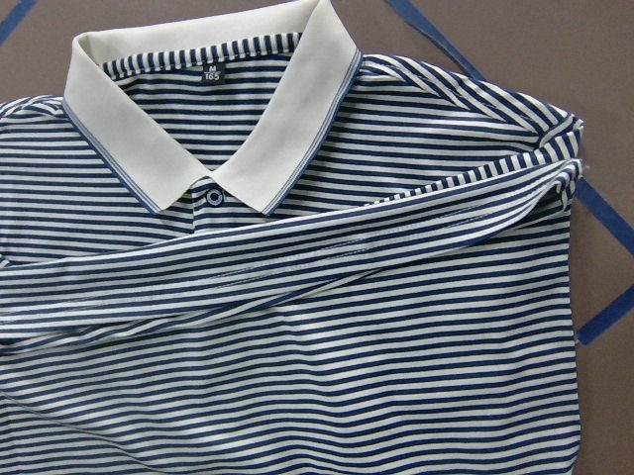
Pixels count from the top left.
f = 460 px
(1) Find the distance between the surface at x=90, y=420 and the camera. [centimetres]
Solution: 30.8 centimetres.
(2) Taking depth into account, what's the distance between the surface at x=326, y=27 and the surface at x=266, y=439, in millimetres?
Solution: 261 millimetres.
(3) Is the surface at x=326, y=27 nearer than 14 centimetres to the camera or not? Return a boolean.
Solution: False
